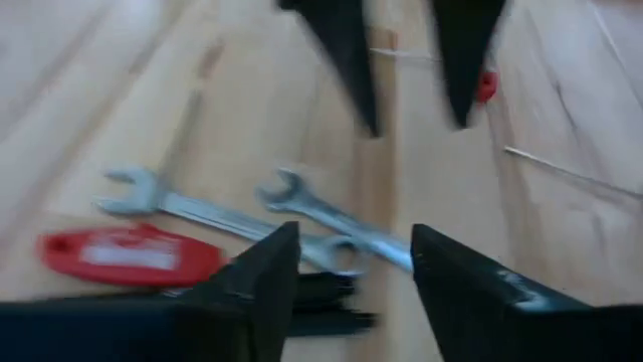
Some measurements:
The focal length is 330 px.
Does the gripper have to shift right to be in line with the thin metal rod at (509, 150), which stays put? yes
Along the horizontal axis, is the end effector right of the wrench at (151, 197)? yes
